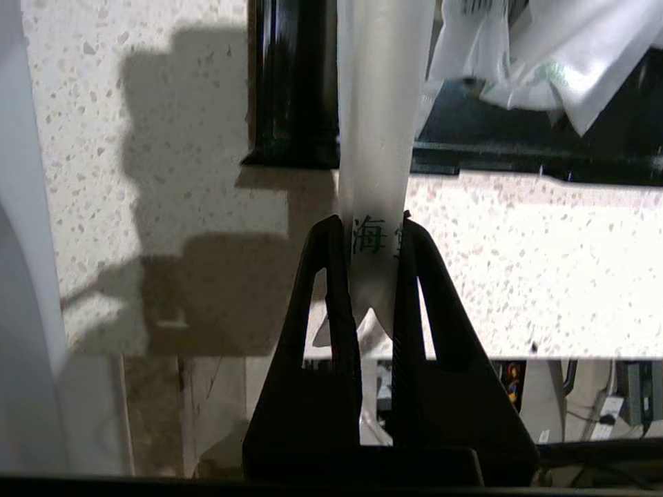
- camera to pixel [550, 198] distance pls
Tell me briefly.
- Maybe 23.5 cm.
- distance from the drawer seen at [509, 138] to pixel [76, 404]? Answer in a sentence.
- My estimate is 55.1 cm.
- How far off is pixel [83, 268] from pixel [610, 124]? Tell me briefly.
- Looks like 27.2 cm.
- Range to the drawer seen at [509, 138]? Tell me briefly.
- Looks like 22.1 cm.
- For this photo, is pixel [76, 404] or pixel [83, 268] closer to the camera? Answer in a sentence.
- I'd say pixel [83, 268].
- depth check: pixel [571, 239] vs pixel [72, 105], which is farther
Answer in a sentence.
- Pixel [571, 239] is deeper.
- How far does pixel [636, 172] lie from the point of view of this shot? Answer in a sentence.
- I'd say 22.2 cm.
